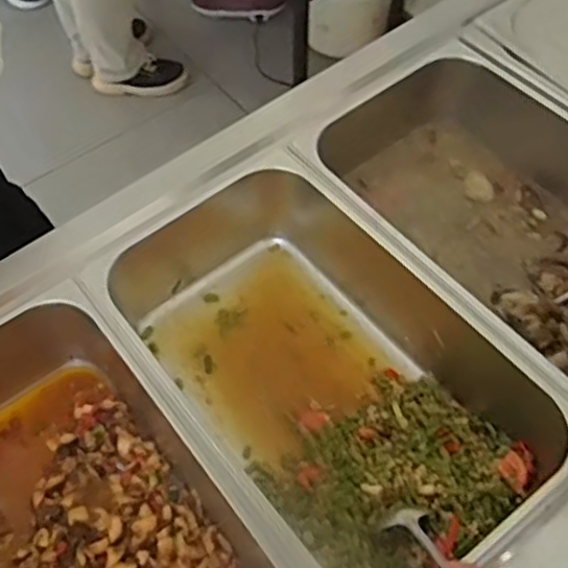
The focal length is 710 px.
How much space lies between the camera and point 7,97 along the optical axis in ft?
7.420

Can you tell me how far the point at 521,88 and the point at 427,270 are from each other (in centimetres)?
32.8

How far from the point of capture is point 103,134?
2.489 m

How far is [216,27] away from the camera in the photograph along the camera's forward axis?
2.190 m

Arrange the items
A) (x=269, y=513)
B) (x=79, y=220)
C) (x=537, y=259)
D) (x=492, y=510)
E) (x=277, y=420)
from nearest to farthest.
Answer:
(x=269, y=513) < (x=492, y=510) < (x=277, y=420) < (x=537, y=259) < (x=79, y=220)

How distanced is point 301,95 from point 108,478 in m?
1.189

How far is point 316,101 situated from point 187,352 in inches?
39.65

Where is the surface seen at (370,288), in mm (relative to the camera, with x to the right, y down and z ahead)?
(106, 6, 909)

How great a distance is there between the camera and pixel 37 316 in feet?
2.785

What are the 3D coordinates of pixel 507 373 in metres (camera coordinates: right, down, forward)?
(0.235, 0.095, 0.780)

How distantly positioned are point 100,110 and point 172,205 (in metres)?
1.070

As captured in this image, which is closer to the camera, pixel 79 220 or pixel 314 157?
pixel 314 157

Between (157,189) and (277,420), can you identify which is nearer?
(277,420)

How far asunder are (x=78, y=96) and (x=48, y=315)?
174.1cm

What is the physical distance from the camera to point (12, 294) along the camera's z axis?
130.7 cm

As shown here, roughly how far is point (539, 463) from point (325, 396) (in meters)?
0.248

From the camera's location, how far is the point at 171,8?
7.657 ft

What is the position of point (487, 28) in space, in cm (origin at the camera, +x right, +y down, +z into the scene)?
(29.1, -37.0, 106.4)

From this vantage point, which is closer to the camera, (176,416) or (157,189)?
(176,416)

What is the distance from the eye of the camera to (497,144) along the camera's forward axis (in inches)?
41.34

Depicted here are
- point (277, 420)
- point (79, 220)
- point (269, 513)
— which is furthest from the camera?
point (79, 220)

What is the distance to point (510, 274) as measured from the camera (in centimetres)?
95.5

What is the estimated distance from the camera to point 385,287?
879mm
